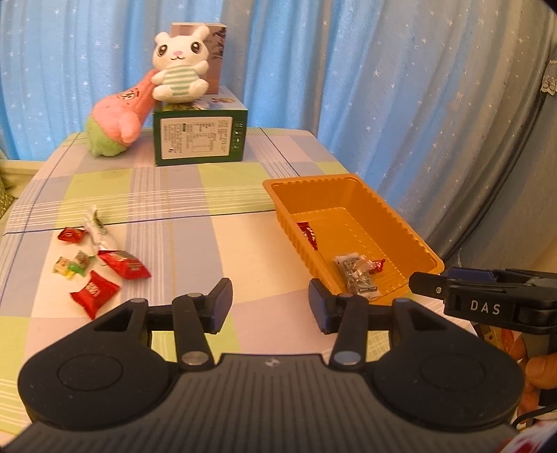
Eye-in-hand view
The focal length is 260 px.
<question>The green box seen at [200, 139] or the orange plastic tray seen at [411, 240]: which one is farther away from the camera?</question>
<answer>The green box</answer>
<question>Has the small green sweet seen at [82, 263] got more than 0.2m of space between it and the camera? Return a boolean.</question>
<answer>True</answer>
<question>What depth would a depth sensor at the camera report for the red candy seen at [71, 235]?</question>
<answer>About 0.324m</answer>
